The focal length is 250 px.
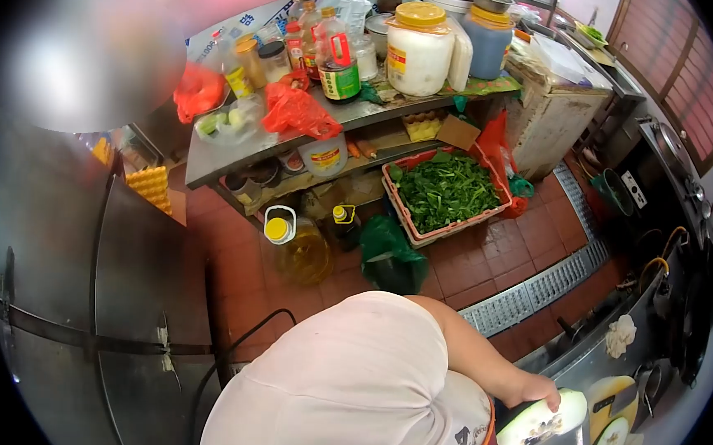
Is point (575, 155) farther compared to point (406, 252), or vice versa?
point (575, 155)

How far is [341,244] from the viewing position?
1.275 m

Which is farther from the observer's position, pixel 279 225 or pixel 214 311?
pixel 214 311

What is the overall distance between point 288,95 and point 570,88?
102.7cm

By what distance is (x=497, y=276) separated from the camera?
1.207 metres

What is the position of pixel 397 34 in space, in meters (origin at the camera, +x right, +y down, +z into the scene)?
(0.099, -0.482, 0.515)

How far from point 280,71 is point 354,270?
972 mm

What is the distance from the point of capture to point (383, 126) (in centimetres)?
101.7

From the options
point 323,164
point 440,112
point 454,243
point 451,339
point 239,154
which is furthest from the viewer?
point 454,243

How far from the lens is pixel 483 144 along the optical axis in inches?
39.24

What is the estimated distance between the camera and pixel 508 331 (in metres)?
1.095

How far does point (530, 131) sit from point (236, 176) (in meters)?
1.179

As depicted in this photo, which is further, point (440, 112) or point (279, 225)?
point (440, 112)

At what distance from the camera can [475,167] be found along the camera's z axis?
1.009 m

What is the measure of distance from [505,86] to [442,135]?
34.4 centimetres

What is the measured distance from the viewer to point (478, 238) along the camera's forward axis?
132.5 cm

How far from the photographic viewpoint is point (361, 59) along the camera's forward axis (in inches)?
25.95

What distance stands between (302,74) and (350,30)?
0.766ft

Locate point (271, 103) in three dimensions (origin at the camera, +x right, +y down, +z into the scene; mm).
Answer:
(-256, -352, 670)

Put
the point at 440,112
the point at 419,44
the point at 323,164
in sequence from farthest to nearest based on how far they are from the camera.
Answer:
the point at 440,112
the point at 323,164
the point at 419,44

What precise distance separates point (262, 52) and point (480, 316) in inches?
60.48

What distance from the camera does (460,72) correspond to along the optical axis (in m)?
0.607

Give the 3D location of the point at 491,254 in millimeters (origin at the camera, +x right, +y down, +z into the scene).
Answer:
(760, 187, 1281)
